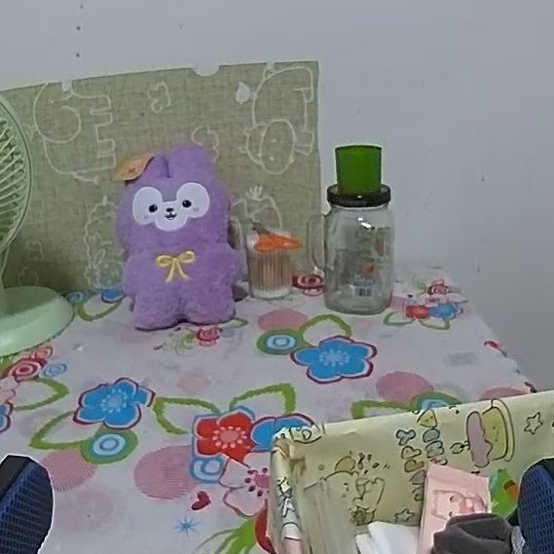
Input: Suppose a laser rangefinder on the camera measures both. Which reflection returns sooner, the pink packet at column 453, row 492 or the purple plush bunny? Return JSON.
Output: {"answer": "the pink packet"}
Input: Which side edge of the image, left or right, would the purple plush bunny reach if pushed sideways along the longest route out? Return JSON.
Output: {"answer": "right"}
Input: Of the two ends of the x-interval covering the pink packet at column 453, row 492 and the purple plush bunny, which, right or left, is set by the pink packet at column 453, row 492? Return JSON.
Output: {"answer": "right"}
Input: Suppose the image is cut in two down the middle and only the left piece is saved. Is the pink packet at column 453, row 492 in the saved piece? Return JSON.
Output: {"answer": "no"}
